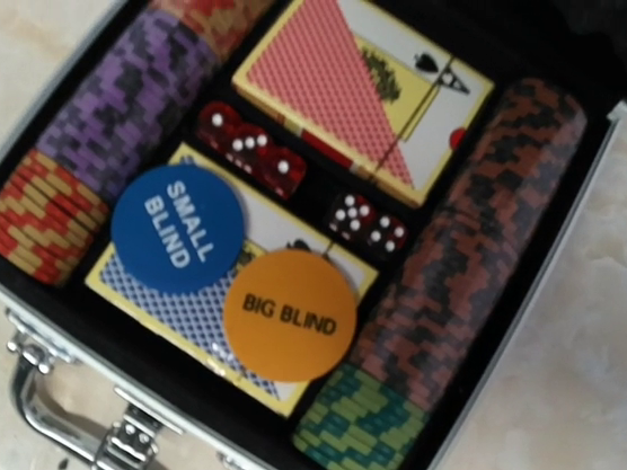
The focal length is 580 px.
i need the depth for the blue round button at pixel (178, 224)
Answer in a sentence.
Its depth is about 20.7 centimeters.
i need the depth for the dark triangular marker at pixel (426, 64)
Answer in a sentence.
Its depth is about 22.8 centimeters.
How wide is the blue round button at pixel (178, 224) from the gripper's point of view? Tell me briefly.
Roughly 4.8 centimeters.
